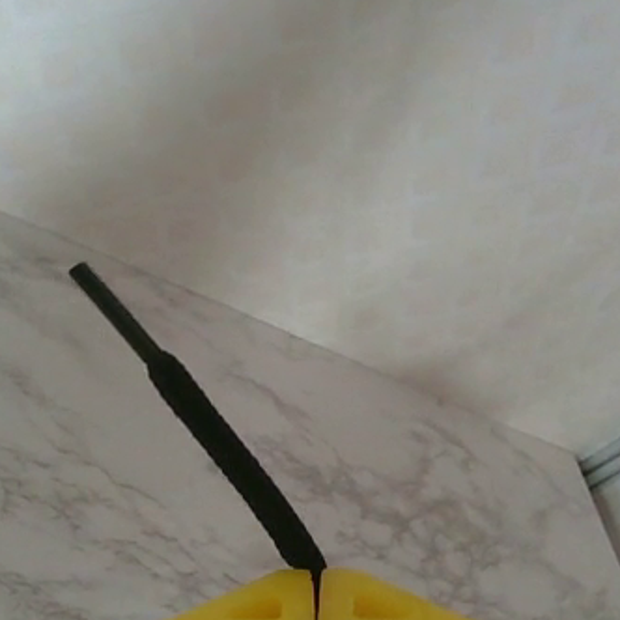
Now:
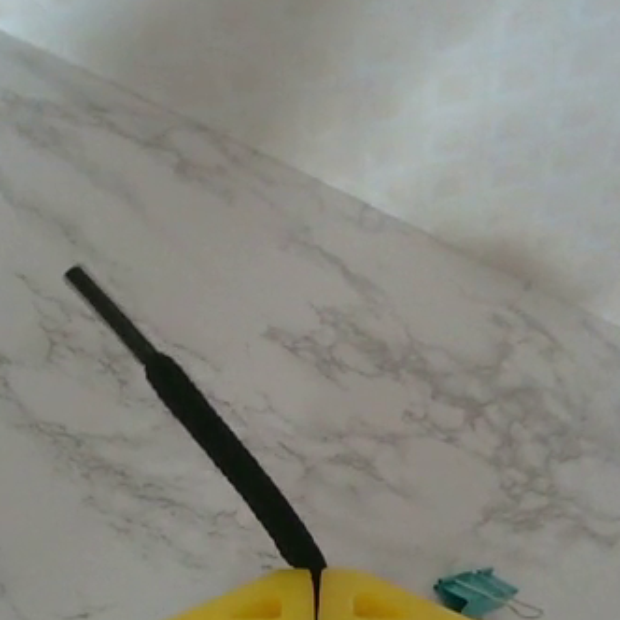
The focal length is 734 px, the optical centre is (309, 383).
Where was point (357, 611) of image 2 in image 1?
on the gripper
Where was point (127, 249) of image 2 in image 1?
[75, 394]
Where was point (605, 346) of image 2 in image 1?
[515, 452]
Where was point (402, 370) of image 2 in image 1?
[333, 492]
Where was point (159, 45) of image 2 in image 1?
[102, 203]
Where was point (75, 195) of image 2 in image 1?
[25, 345]
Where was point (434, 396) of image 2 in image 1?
[363, 515]
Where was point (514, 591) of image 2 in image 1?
out of view
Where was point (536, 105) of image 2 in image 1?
[442, 250]
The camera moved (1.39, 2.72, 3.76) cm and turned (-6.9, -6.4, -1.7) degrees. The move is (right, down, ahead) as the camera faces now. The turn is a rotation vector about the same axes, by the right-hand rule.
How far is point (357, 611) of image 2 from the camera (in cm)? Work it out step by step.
Match in image 1: it moves with the camera, so can't triangulate
Depth ≈ 8.1 cm
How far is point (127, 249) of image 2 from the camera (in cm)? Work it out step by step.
Match in image 1: (75, 394)
Lens distortion: small
Without the rotation = (75, 394) rotated by (6.9, 6.4, 1.7) degrees = (163, 301)
Shift in y = 301 − 249 = 52 px
Pixels from centre = 301 − 383 = -82 px
Depth = (focal length × move down − pixels from centre × move ahead) / shift = (734 × 2.72 − (-82) × 3.76) / 52 = (1996.48 − (-308.32)) / 52 = 2304.8 / 52 = 44.3 cm
